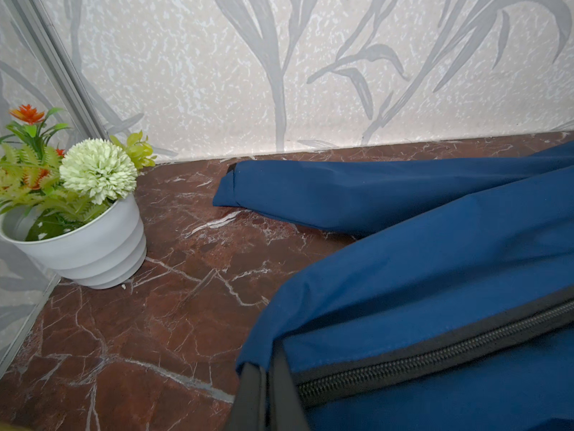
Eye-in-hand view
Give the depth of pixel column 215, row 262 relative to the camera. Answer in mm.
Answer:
343mm
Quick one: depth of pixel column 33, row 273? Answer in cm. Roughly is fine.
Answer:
34cm
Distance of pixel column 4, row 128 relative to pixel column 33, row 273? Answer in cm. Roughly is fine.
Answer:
20cm
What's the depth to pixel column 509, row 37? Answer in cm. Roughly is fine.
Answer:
50cm
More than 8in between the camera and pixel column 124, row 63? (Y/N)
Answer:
Y
